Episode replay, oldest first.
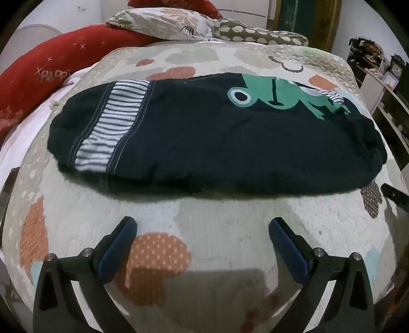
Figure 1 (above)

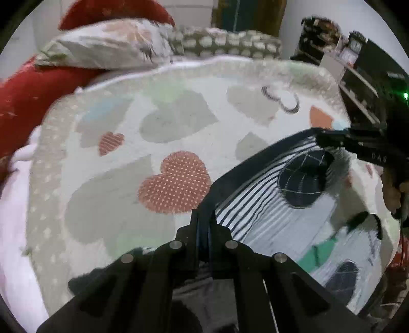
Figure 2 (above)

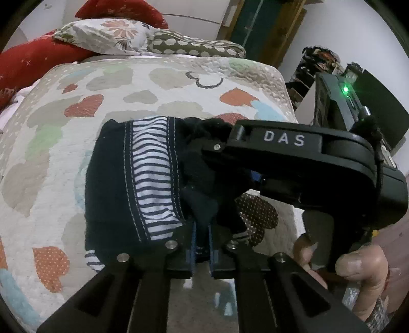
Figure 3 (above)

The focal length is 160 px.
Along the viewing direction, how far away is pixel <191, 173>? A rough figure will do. Pixel <191, 173> sits about 12 cm away.
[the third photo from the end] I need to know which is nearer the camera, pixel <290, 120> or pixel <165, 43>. Pixel <290, 120> is closer.
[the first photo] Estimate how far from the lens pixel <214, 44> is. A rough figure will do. Approximately 39 cm.
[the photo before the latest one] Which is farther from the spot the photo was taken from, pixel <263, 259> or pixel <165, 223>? Pixel <165, 223>.
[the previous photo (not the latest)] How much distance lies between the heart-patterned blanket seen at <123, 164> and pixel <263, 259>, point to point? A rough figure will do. Best guess: 19 cm.
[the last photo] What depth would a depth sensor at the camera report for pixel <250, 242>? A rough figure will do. Roughly 16 cm.
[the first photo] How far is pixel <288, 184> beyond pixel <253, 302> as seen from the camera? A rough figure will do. Around 3 cm deeper.
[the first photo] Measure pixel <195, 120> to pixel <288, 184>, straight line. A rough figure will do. They're about 9 cm apart.
